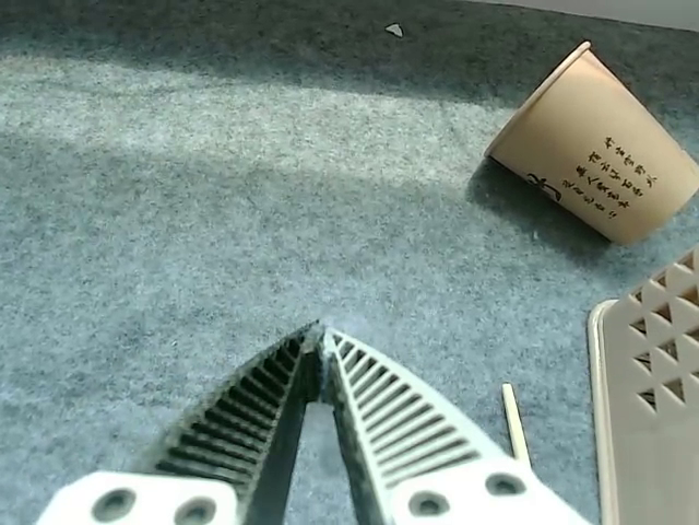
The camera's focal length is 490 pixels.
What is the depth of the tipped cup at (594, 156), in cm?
23.3
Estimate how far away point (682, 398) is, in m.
0.178
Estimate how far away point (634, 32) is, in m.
0.365
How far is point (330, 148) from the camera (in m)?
0.275
